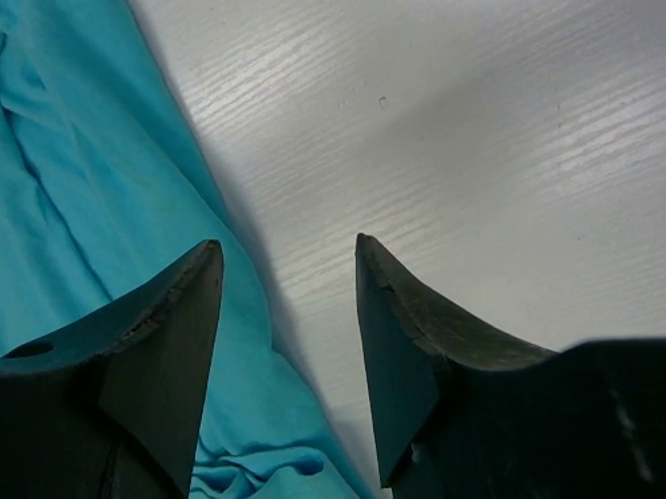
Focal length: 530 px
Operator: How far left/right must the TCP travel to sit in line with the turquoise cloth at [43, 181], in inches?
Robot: left: 4.9 inches
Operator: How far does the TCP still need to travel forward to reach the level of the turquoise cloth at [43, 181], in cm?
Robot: 8.8 centimeters
